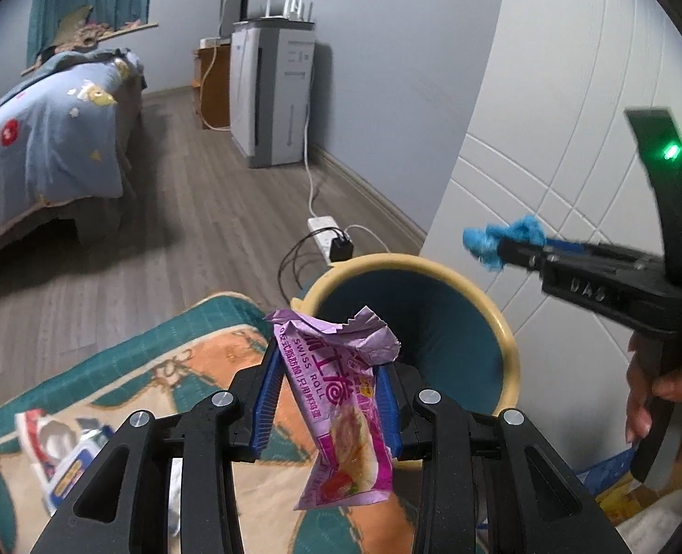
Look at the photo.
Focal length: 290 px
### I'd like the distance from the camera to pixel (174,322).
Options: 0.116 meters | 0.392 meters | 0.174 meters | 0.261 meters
0.261 meters

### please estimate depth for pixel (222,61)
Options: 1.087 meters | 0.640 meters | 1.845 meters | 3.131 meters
1.087 meters

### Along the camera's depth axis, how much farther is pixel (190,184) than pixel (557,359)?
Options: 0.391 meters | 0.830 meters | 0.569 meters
0.569 meters

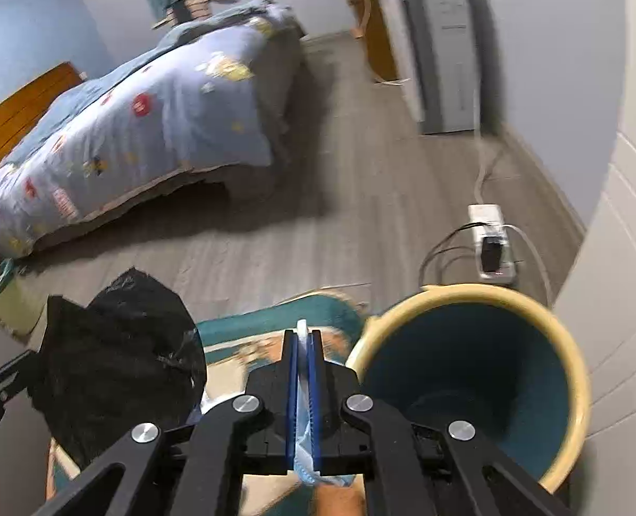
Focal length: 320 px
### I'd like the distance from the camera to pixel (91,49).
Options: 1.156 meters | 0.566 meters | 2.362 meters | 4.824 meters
2.362 meters

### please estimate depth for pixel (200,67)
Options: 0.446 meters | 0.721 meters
0.721 meters

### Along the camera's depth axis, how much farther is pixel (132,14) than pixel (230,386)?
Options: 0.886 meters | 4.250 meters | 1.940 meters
1.940 meters

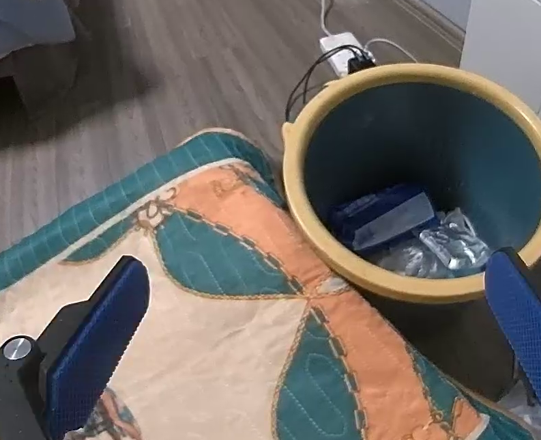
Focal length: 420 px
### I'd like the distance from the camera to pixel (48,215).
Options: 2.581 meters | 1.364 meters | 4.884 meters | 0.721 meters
0.721 meters

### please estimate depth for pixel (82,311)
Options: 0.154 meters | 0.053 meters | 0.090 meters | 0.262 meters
0.090 meters

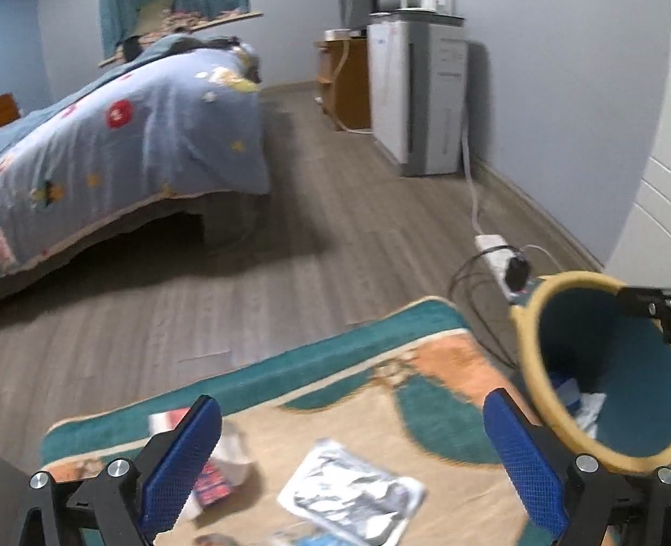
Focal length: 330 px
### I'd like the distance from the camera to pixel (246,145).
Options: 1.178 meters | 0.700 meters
0.700 meters

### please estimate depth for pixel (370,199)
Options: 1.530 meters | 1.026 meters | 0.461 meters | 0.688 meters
1.026 meters

